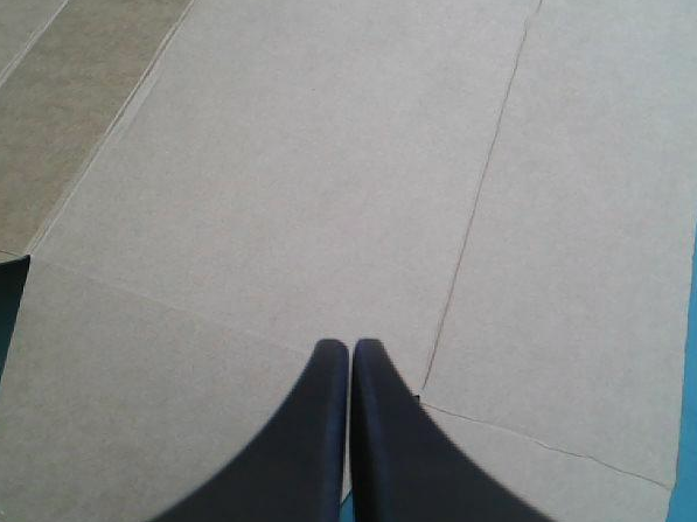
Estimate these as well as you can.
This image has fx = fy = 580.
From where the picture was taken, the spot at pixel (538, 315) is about 25.6cm away.
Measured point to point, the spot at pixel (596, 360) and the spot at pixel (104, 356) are 20.9cm apart.
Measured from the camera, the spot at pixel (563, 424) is 23.8cm away.
